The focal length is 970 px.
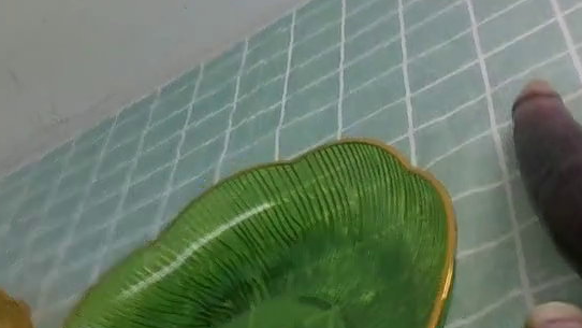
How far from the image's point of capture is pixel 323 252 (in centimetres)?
50.7

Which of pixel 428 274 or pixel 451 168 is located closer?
pixel 428 274

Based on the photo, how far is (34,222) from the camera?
78.2cm

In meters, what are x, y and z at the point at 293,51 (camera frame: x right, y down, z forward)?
(0.002, -0.086, 0.737)

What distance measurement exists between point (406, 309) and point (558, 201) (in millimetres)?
92

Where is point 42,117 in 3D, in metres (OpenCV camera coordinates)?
(-0.230, -0.043, 0.891)

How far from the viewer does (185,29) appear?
0.829 m

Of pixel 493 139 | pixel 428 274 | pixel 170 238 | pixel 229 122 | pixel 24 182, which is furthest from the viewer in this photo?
pixel 24 182

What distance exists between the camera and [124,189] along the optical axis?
0.724 metres

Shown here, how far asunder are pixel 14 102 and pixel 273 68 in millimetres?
281

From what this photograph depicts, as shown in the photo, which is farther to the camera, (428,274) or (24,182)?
(24,182)

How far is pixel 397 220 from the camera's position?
47.3 cm

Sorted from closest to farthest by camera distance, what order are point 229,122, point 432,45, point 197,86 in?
point 432,45, point 229,122, point 197,86

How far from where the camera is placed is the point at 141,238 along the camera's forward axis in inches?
25.46

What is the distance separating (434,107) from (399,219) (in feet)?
0.360

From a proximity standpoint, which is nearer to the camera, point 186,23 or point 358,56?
point 358,56

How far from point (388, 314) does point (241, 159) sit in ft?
0.743

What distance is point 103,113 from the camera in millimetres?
877

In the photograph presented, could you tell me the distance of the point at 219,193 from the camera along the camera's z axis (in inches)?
21.34

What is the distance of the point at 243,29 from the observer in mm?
825

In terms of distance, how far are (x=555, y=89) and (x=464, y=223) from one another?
0.093 metres

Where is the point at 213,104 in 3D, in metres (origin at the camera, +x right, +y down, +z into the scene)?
(-0.060, -0.046, 0.750)

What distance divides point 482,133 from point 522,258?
106 mm
